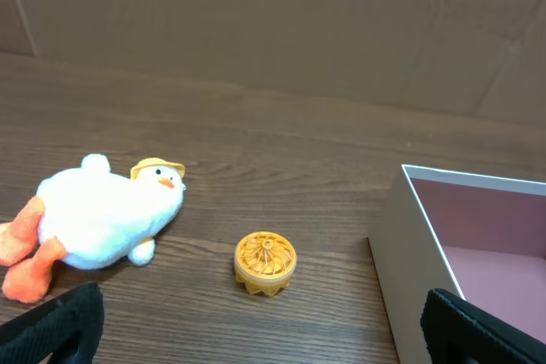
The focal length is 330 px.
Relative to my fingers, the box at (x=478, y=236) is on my right.
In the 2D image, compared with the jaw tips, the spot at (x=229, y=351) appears lower.
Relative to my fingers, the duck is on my left.
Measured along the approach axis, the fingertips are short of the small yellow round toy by 152 mm.
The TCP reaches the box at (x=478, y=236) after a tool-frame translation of 211 mm to the right, 116 mm down and 196 mm forward.
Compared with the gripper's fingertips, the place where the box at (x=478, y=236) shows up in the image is higher.
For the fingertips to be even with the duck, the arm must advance 131 mm.
